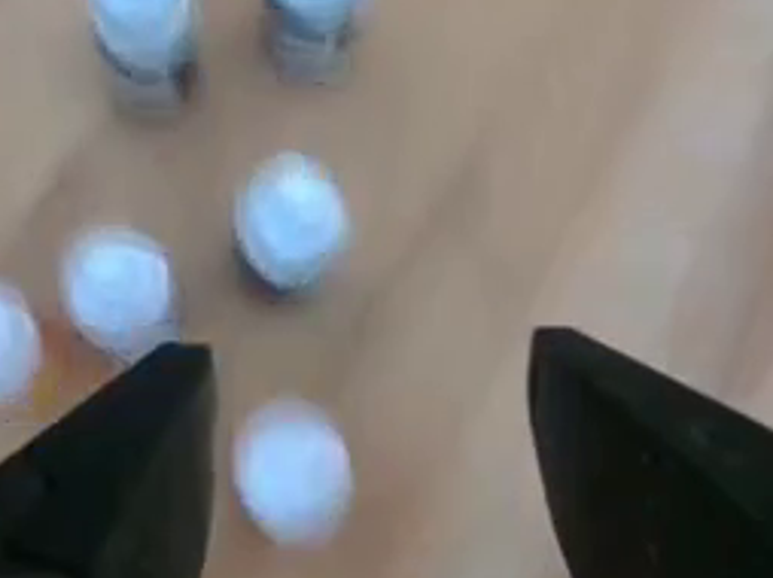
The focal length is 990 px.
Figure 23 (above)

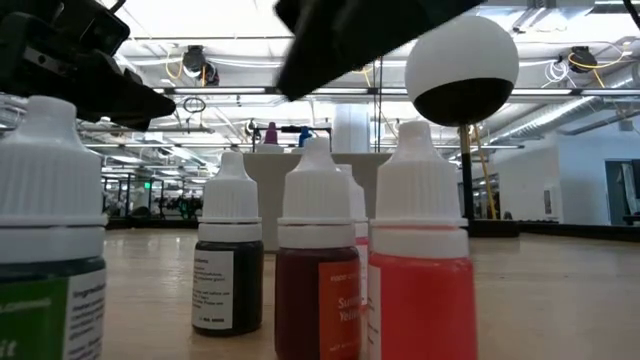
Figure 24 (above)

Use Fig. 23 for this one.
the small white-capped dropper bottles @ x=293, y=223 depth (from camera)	6.0 inches
